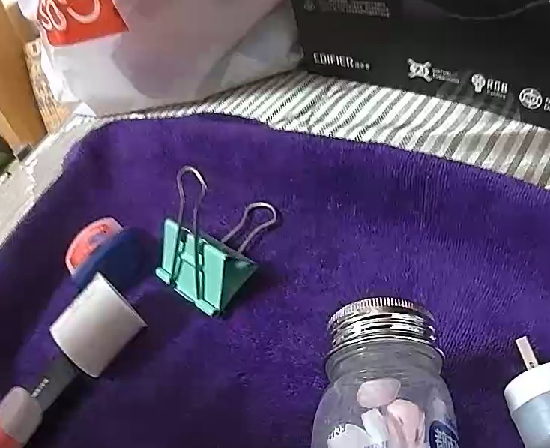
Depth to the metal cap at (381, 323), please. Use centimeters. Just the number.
11.1
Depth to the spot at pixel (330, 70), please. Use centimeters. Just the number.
28.5
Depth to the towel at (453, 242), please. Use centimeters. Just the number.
16.1
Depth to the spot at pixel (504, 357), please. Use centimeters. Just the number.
13.4
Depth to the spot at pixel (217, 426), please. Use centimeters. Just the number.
15.0
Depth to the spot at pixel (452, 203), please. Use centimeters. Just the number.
15.8
